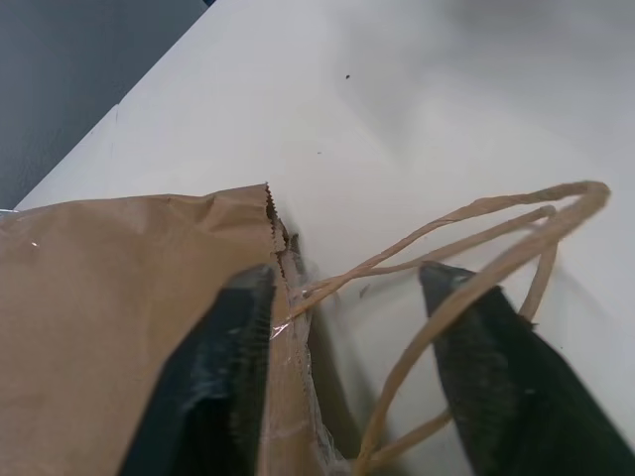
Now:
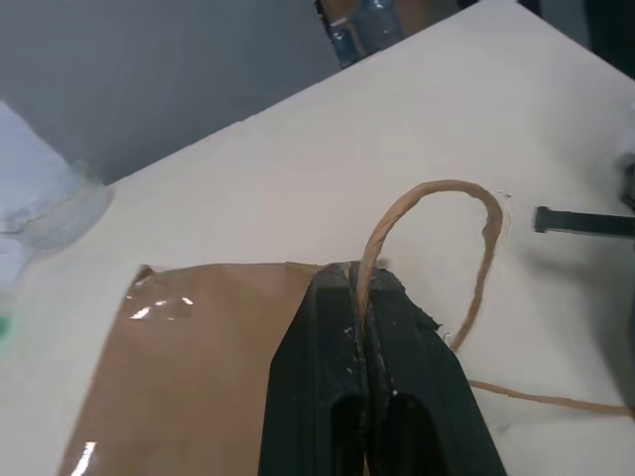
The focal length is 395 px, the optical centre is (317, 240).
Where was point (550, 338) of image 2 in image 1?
[395, 185]
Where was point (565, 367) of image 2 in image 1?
[409, 206]
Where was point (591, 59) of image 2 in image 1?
out of view
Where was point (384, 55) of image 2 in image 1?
out of view
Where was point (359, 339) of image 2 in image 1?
on the gripper
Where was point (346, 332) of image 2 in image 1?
on the gripper
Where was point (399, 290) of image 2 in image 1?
on the gripper
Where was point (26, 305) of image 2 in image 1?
out of view
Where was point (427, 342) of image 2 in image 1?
on the gripper
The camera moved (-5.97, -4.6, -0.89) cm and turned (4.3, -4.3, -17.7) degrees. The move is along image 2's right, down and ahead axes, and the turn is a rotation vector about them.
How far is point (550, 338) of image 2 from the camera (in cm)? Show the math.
Match in image 1: (395, 185)
Lens distortion: small
Without the rotation = (395, 185) rotated by (-4.3, 4.3, 17.7) degrees = (434, 245)
Shift in x = 434 - 550 = -116 px
Pixels from centre = 434 - 317 = 117 px
Depth = (focal length * move right - pixels from centre * move ahead) / shift = (395 * (-5.97) - 117 * (-0.89)) / (-116) = (-2358.15 - (-104.13)) / (-116) = -2254.02 / (-116) = 19.4 cm
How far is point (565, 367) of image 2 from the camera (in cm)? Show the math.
Match in image 1: (409, 206)
Lens distortion: small
Without the rotation = (409, 206) rotated by (-4.3, 4.3, 17.7) degrees = (442, 270)
Shift in x = 442 - 565 = -123 px
Pixels from centre = 442 - 317 = 125 px
Depth = (focal length * move right - pixels from centre * move ahead) / shift = (395 * (-5.97) - 125 * (-0.89)) / (-123) = (-2358.15 - (-111.25)) / (-123) = -2246.9 / (-123) = 18.3 cm
